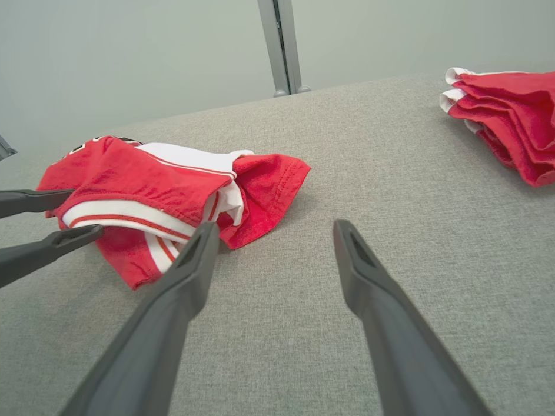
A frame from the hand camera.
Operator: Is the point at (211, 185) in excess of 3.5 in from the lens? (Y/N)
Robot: Y
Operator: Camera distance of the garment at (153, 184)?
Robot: 8.0 in
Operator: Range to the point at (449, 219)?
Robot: 9.1 in
